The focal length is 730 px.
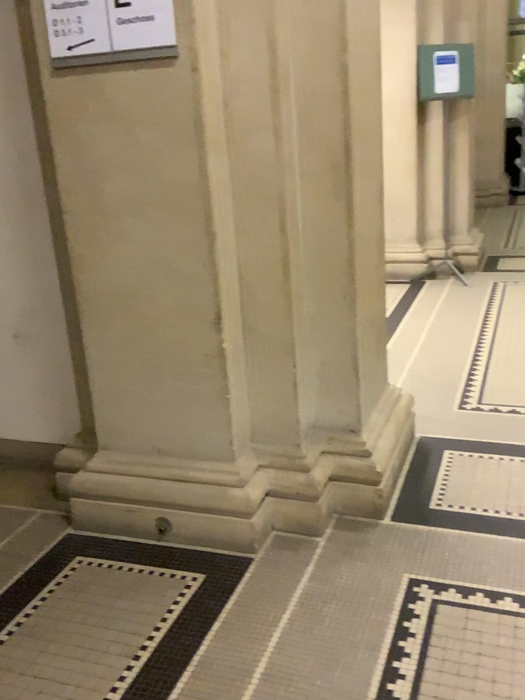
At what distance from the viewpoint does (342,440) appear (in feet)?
8.90

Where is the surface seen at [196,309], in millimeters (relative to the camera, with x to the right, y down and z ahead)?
(-214, -133, 2377)

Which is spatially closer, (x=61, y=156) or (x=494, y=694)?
(x=494, y=694)

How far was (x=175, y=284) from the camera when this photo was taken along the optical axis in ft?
7.77

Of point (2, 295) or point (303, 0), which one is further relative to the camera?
point (2, 295)

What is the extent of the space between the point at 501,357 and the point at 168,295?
7.79 ft

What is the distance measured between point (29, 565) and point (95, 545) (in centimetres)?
22

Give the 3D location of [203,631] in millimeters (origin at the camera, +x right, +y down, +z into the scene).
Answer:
(-168, 798, 2114)

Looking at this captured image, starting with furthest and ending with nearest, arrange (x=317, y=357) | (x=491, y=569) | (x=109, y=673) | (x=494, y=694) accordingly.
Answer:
(x=317, y=357), (x=491, y=569), (x=109, y=673), (x=494, y=694)

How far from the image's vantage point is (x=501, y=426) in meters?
3.25

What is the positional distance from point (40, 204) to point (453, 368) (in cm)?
231

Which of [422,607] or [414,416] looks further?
[414,416]

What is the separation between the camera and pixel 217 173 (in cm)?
232

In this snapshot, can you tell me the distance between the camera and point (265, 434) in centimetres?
257

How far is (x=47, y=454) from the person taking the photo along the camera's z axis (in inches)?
124

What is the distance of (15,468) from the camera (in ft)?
10.5

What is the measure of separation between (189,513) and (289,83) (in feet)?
4.79

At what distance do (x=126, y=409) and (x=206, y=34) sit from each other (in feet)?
4.13

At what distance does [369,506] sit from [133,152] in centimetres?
146

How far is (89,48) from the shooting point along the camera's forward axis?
7.18 ft

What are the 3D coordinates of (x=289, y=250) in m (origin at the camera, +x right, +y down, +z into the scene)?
(0.09, -0.33, 2.41)

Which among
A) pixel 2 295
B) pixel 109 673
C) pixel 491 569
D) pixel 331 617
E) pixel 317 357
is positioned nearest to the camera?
pixel 109 673

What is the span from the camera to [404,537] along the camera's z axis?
8.18 feet
